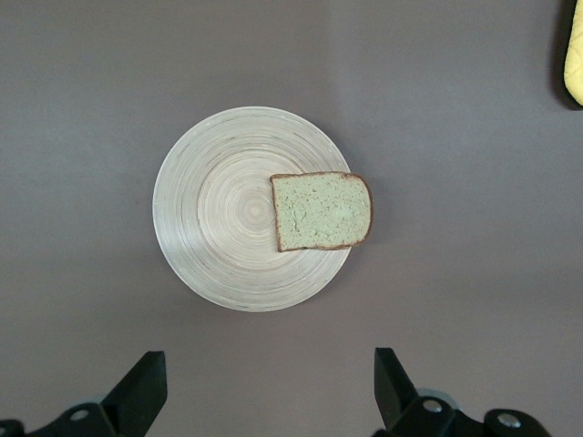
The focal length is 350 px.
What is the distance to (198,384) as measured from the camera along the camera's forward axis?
1.925 ft

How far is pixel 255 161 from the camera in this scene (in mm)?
532

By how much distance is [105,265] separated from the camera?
1.873ft

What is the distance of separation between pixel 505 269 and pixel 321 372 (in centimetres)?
33.5

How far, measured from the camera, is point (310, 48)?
52.2 centimetres

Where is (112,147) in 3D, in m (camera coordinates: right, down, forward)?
(-0.285, -0.117, 0.550)

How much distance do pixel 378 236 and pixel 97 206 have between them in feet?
1.474

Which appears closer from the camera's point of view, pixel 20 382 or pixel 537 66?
pixel 537 66

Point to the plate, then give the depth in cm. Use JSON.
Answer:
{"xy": [210, 219], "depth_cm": 54.7}

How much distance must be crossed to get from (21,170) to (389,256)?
59.9 centimetres

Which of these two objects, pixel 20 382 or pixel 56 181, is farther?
pixel 20 382

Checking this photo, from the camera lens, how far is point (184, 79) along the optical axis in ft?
1.754

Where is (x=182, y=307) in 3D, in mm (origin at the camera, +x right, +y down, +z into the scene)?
(-183, 139, 575)

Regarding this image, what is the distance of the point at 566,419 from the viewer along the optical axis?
1.863 feet

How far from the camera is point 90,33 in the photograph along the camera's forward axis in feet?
1.738

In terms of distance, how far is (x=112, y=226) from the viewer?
22.21 inches

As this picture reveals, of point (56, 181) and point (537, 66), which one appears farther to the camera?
point (56, 181)

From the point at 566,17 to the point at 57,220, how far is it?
2.707 ft
